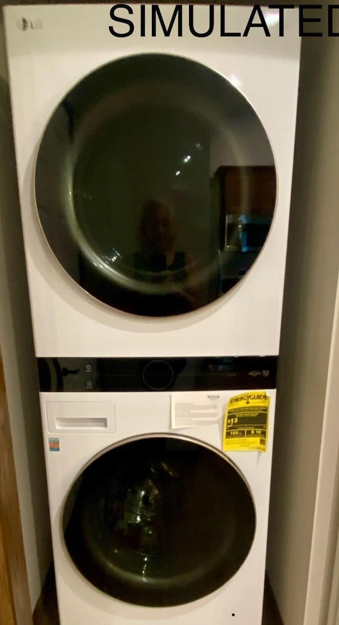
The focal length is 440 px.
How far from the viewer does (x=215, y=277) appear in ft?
3.01

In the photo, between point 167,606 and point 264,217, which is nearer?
point 264,217

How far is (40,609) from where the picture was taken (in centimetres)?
128

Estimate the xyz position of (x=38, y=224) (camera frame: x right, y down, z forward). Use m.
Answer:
(-0.27, -0.18, 0.90)

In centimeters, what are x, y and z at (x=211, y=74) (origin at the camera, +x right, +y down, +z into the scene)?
(8, -45, 84)

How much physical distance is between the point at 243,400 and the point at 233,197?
0.45 metres

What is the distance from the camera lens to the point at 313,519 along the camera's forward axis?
38.6 inches

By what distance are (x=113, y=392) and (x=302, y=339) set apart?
48cm

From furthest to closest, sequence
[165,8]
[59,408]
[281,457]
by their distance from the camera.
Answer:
[281,457]
[59,408]
[165,8]

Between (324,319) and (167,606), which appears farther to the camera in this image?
(167,606)

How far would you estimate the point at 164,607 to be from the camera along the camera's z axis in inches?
43.6

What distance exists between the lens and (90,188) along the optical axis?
887mm

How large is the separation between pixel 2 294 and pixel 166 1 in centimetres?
107

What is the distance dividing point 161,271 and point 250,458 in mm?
488

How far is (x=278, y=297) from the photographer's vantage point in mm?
954

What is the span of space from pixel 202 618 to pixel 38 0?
1796 mm

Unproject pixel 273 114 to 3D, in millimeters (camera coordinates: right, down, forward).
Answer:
(205, -390, 871)

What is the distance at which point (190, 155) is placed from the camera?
0.88 meters

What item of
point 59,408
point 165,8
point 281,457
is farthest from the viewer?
point 281,457

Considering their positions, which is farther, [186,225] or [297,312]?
[297,312]

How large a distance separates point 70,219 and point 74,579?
882mm

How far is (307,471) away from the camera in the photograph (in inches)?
40.8

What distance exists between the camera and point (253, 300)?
0.95m
